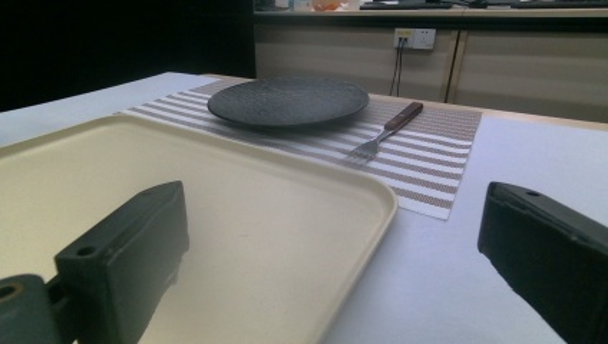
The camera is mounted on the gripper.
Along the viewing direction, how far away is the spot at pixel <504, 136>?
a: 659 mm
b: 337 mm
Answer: b
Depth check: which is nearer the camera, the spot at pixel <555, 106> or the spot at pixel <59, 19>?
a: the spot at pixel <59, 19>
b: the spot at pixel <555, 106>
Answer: a
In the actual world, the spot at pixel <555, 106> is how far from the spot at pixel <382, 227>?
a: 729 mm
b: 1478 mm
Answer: b
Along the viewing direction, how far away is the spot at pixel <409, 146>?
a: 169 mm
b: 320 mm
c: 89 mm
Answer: b
